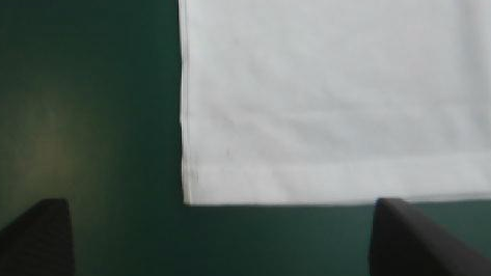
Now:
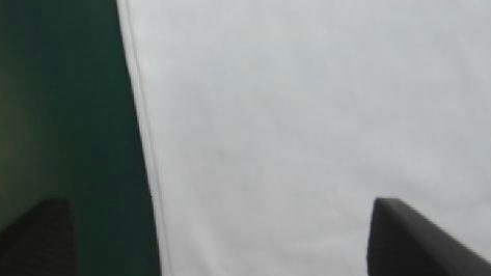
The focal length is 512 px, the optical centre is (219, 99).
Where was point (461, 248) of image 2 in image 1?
on the gripper
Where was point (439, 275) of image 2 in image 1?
on the gripper
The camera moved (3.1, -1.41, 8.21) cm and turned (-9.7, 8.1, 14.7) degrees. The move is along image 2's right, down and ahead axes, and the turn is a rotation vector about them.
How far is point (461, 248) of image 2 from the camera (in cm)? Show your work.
Match in image 1: it moves with the camera, so can't triangulate
Depth by eye ≈ 9.3 cm
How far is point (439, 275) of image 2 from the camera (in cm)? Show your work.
Match in image 1: it moves with the camera, so can't triangulate
Depth by eye ≈ 8.7 cm
